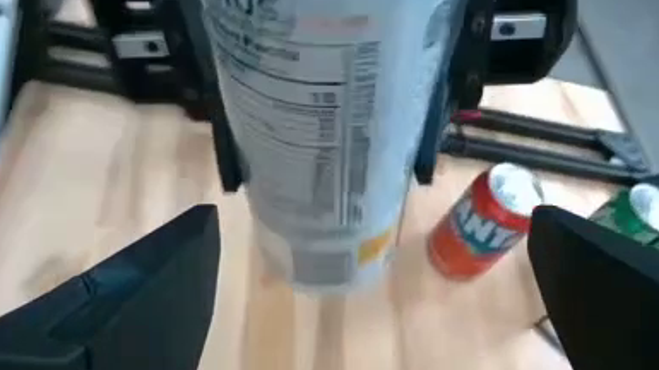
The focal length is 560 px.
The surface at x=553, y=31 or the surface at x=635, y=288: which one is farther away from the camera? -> the surface at x=553, y=31
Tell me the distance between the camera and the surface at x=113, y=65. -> Roughly 22.3 cm from the viewpoint.
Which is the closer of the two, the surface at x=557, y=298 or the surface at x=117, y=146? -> The closer one is the surface at x=557, y=298.
